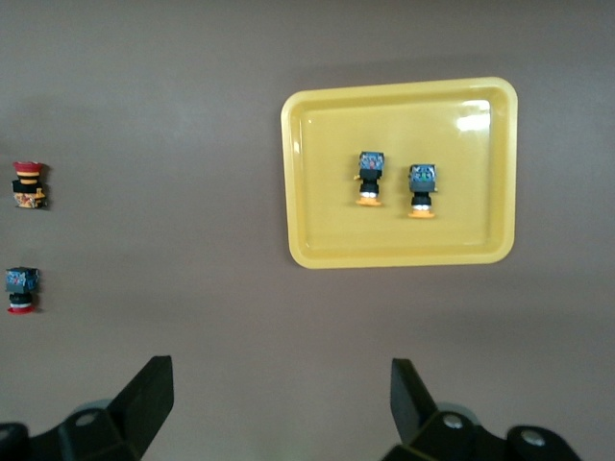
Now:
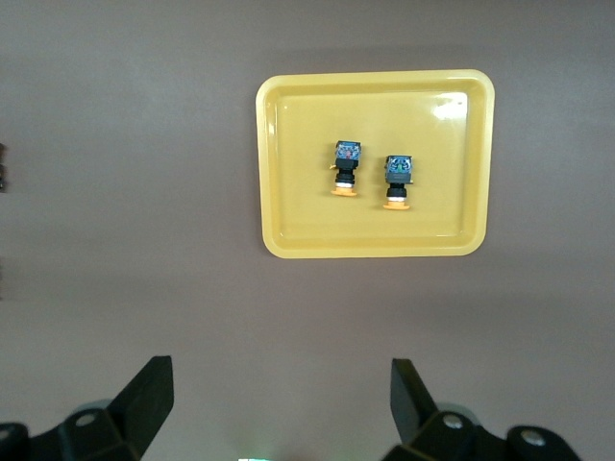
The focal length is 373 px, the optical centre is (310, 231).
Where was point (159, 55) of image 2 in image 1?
[189, 76]
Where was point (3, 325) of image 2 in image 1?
[43, 336]
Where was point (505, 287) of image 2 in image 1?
[537, 296]
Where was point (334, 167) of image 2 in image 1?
[358, 178]
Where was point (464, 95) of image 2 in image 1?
[487, 103]
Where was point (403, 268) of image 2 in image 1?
[430, 277]
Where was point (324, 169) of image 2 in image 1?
[348, 180]
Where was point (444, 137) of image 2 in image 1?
[468, 145]
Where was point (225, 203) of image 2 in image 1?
[252, 215]
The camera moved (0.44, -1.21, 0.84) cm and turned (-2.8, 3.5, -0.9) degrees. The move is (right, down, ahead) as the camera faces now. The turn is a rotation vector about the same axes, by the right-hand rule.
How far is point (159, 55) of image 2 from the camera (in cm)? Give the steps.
In image 1: (189, 76)
Lens distortion: small
Without the rotation = (189, 76) rotated by (2.8, -3.5, 0.9) degrees = (163, 48)
Shift in y = 48 − 55 = -7 px, too small to triangulate
Depth by eye ≈ 54.2 cm
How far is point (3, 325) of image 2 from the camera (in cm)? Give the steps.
In image 1: (43, 336)
Lens distortion: small
Without the rotation = (43, 336) rotated by (2.8, -3.5, 0.9) degrees = (9, 317)
Shift in y = 317 − 325 = -8 px, too small to triangulate
Depth by eye ≈ 64.0 cm
